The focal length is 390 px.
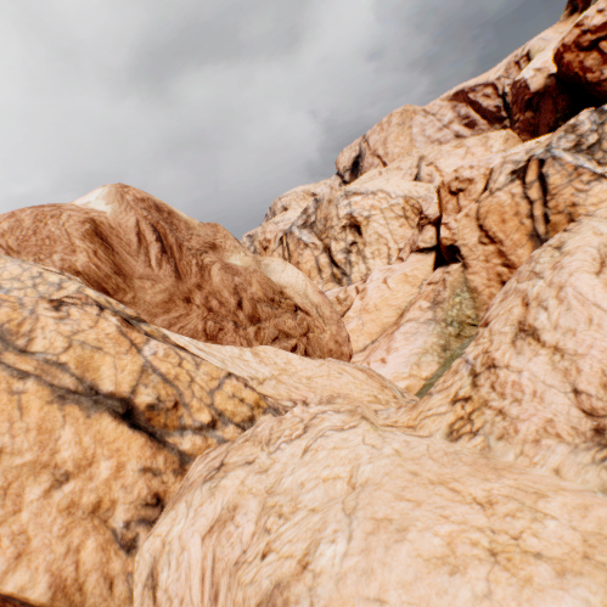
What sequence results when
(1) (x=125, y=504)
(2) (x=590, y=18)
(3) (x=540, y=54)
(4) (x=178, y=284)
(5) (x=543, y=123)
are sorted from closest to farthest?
(1) (x=125, y=504) → (4) (x=178, y=284) → (2) (x=590, y=18) → (5) (x=543, y=123) → (3) (x=540, y=54)

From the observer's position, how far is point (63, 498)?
5.35 m

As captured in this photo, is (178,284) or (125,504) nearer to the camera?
(125,504)

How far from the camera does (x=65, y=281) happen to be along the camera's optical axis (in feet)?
28.6

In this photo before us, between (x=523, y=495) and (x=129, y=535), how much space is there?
17.2 feet

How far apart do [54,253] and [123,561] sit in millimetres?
8867

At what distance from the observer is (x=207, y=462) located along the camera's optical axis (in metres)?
6.47

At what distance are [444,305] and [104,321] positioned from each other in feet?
58.5

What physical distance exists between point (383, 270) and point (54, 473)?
2456 cm

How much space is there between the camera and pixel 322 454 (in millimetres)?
4947

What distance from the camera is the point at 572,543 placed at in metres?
2.81

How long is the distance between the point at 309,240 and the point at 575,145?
26463mm

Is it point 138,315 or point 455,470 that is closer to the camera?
point 455,470

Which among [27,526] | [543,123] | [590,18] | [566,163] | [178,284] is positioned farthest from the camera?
[543,123]

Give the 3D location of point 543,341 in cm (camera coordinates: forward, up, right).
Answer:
(486, -45, 288)

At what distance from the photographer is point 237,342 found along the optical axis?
1444 centimetres

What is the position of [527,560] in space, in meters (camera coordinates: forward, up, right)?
(2.78, -1.76, 1.53)

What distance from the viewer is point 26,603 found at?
4.20m

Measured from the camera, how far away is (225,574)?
427 centimetres

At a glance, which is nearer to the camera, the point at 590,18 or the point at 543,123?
the point at 590,18

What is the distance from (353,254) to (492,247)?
1858 cm

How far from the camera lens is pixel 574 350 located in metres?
4.51

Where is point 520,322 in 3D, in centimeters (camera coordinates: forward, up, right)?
(523, -25, 281)
